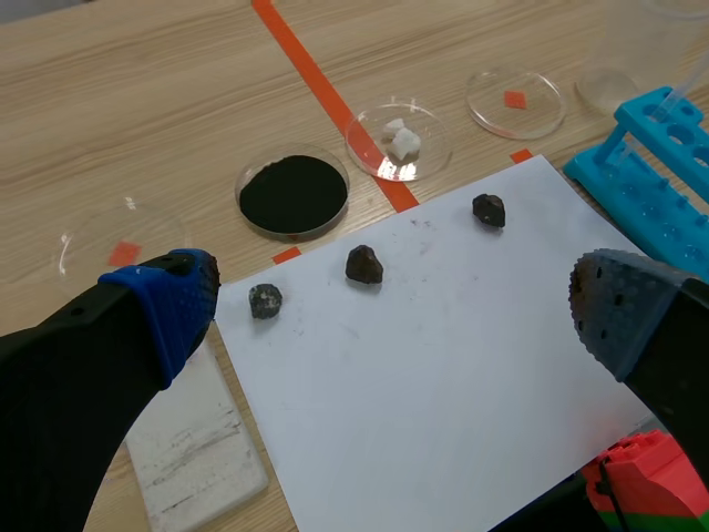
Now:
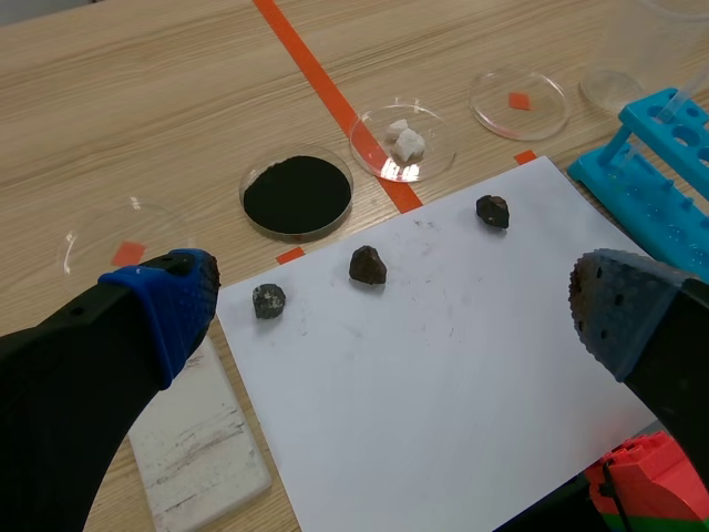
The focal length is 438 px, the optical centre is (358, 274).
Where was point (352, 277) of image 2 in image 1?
[349, 276]
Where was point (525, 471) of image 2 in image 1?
[522, 470]
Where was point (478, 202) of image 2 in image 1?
[474, 201]
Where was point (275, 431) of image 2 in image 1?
[271, 431]
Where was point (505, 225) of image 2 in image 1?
[501, 224]
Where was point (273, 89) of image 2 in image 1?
[268, 88]
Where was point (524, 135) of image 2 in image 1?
[520, 134]
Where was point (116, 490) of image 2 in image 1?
[113, 491]
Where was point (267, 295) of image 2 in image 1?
[263, 295]
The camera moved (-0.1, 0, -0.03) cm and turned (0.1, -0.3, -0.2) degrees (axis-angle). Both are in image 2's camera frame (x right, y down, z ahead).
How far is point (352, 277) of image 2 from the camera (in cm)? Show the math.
Match in image 1: (349, 276)
Lens distortion: small
Without the rotation = (349, 276) rotated by (-0.1, 0.3, 0.2) degrees = (351, 277)
Parallax in x = 351 - 352 = -1 px, too small to triangulate
Depth by eye ≈ 30.8 cm
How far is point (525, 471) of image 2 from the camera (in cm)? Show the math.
Match in image 1: (522, 470)
Lens distortion: small
Without the rotation = (522, 470) rotated by (-0.1, 0.3, 0.2) degrees = (524, 472)
Parallax in x = 524 - 525 = -1 px, too small to triangulate
Depth by eye ≈ 25.5 cm
